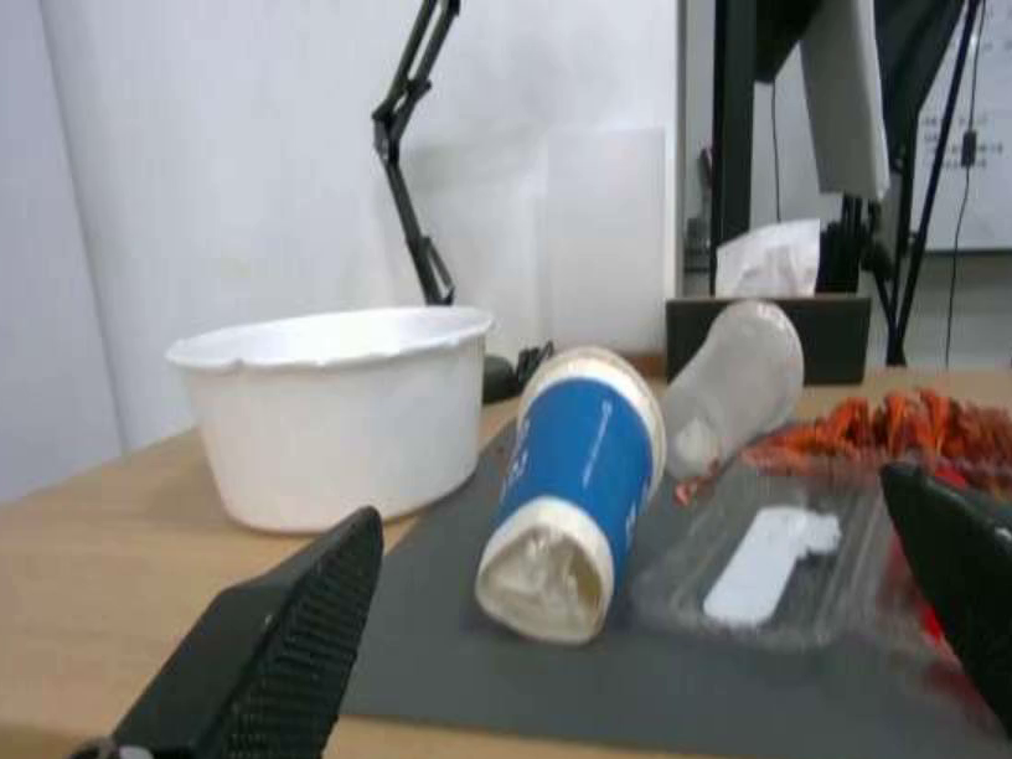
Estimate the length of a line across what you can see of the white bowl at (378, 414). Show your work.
Real span ~ 19.0 cm
Edges: (201, 439), (481, 400)
Apparent span = sqrt((481 - 201)**2 + (439 - 400)**2) = 283 px
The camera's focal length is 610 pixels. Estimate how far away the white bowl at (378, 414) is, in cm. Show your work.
Distance = focal length * real span / apparent span = 610 * 19.0 / 283 = 41.0 cm
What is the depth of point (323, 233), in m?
0.896
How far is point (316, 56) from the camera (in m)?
0.843
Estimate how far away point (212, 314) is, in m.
0.957
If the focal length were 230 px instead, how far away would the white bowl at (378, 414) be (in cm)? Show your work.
Distance = focal length * real span / apparent span = 230 * 19.0 / 283 = 15.4 cm
